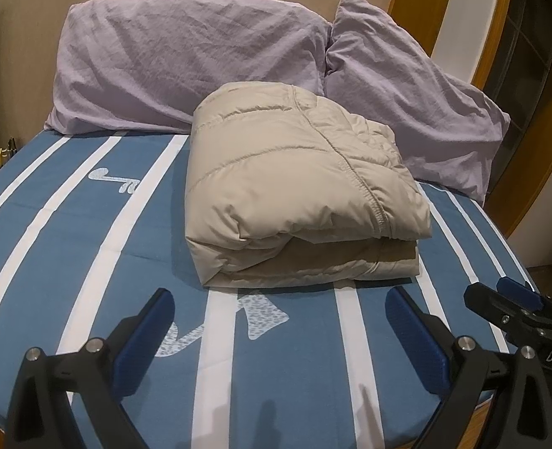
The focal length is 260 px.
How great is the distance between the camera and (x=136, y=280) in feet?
0.726

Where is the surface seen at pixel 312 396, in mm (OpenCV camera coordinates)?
(30, 144, 178)

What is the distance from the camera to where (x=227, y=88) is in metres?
0.335

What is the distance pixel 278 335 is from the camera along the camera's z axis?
216mm

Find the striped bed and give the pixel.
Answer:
[52,248]

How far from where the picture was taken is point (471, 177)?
567 millimetres

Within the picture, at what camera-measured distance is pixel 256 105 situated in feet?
0.959

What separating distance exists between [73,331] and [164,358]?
3.65 inches

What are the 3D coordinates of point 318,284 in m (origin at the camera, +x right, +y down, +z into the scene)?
(0.046, 0.064, 0.270)

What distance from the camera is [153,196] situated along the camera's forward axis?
0.313 metres

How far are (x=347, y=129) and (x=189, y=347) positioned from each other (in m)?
0.297

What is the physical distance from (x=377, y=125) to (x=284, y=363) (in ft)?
1.099

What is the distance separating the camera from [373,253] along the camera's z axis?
263 millimetres

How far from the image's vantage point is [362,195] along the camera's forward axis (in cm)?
22.1

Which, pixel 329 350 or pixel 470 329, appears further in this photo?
pixel 470 329

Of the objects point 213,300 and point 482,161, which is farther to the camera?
point 482,161

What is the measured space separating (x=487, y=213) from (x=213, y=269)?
1814 mm

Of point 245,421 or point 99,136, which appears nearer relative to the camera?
point 245,421
